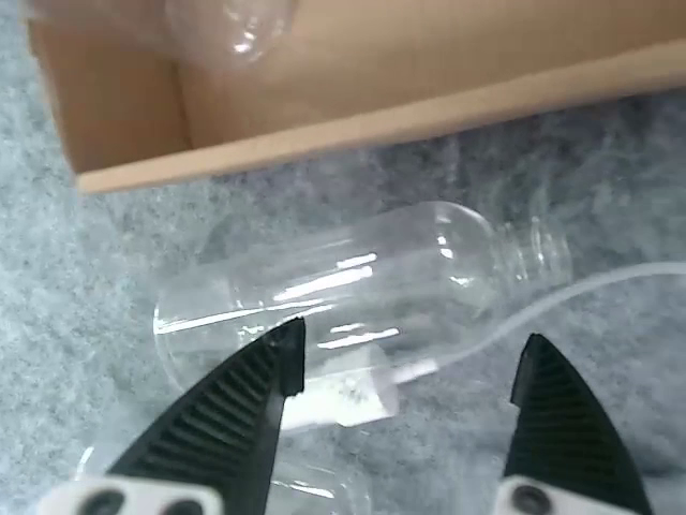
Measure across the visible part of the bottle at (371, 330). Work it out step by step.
Actual size ≈ 6.2 cm
Edges: (343, 228), (394, 412)
Size in pixels = √((394 − 343)² + (412 − 228)²) = 191 px
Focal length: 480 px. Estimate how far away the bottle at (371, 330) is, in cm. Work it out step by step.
Depth = focal length × actual size ÷ size in pixels = 480 × 6.2 ÷ 191 = 15.6 cm
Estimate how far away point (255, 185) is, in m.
0.17
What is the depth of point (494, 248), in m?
0.15
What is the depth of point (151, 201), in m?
0.18
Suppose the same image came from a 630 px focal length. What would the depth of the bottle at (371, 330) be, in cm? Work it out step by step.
Depth = focal length × actual size ÷ size in pixels = 630 × 6.2 ÷ 191 = 20.5 cm
